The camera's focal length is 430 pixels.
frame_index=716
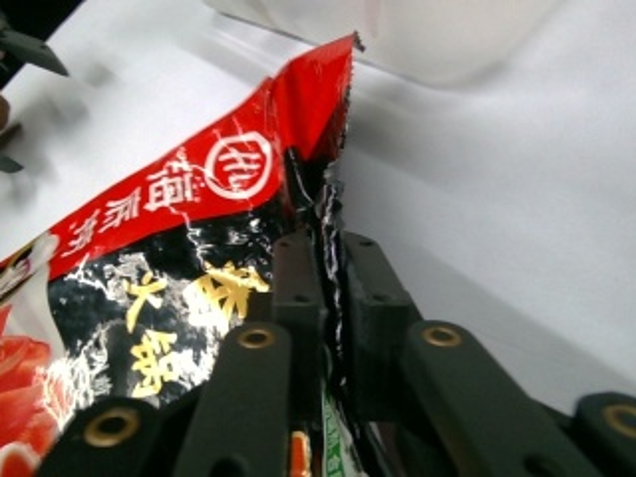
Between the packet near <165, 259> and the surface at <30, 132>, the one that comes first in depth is the packet near <165, 259>.
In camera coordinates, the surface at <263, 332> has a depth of 71 mm.
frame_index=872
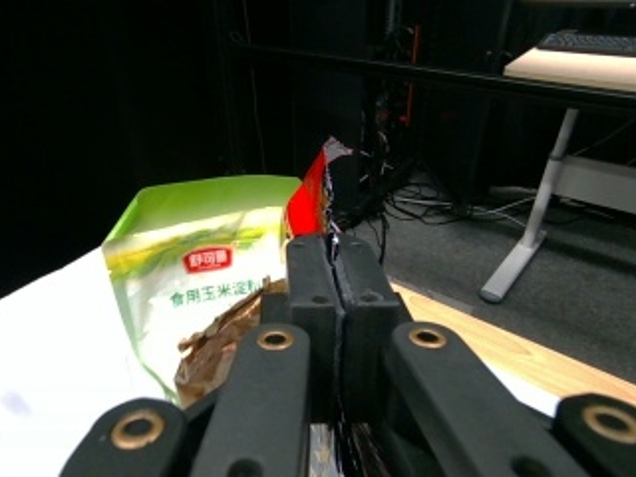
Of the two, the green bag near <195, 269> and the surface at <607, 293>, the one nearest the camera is the green bag near <195, 269>.
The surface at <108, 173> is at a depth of 1278 mm.
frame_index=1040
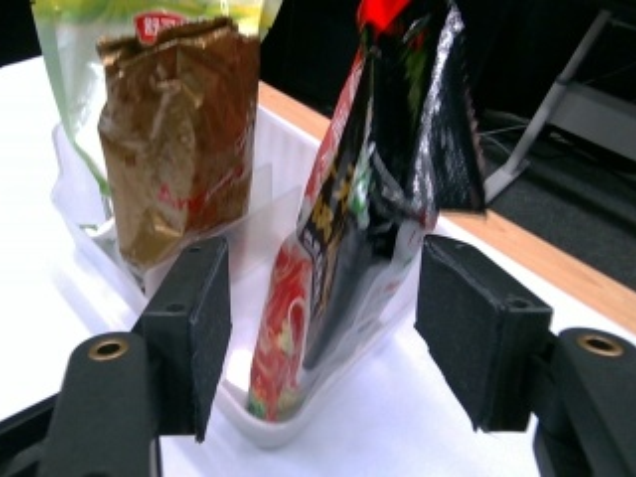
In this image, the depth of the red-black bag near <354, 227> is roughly 126 mm.
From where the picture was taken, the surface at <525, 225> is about 1512 mm away.
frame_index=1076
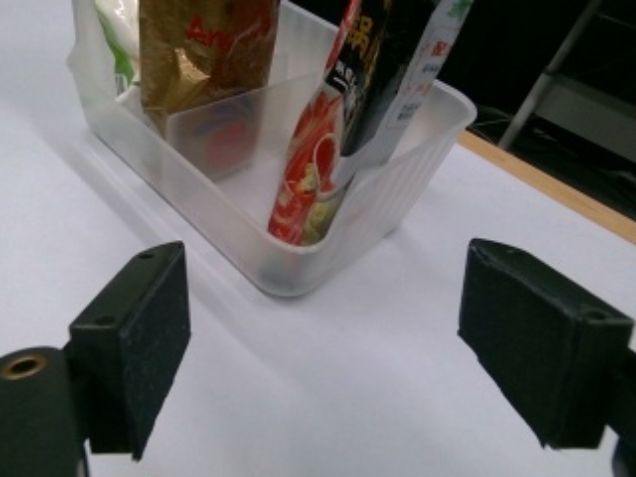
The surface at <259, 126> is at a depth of 288 mm.
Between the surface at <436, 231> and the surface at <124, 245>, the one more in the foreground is the surface at <124, 245>.
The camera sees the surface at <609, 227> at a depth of 403 mm.
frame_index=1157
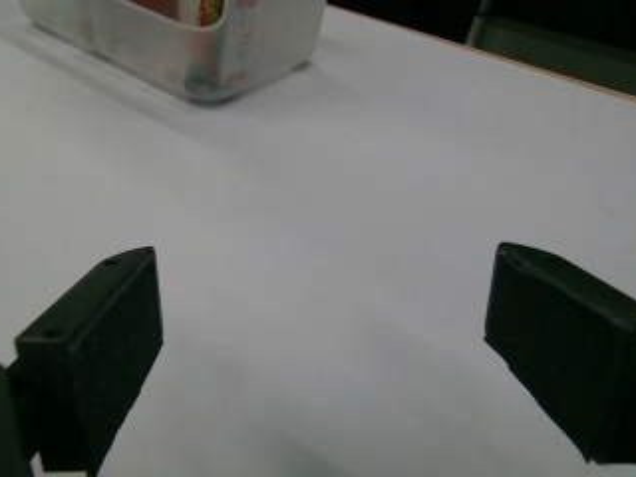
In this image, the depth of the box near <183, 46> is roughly 247 mm.
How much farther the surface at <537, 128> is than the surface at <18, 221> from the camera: 133 mm.
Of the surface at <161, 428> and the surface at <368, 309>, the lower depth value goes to the surface at <161, 428>.
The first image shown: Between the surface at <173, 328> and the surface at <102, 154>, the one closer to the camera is the surface at <173, 328>.
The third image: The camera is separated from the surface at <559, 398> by 68 mm.
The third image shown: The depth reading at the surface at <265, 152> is 316 mm.
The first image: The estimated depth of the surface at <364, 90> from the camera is 172 mm.
